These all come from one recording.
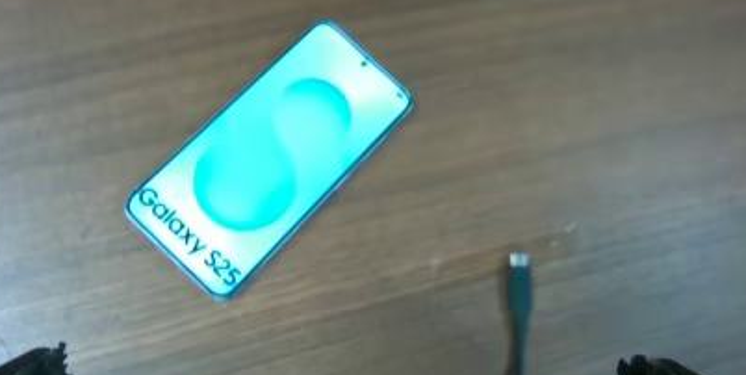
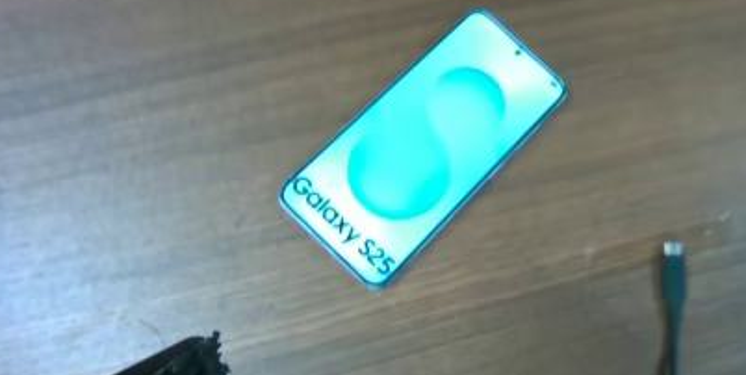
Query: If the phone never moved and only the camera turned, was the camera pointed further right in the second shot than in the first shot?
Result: No.
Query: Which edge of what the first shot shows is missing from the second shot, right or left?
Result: Right.
